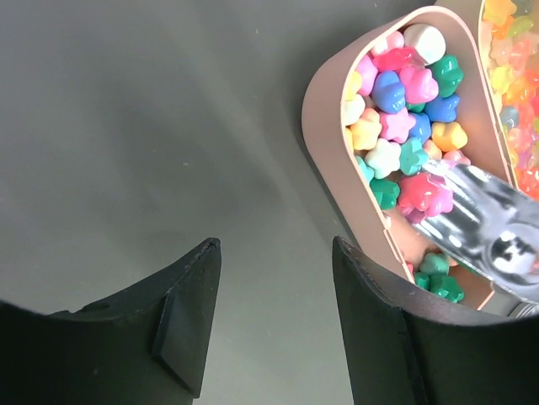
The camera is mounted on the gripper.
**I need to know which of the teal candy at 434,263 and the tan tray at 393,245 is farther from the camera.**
The teal candy.

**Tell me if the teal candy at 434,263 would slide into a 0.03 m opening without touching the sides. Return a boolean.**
True

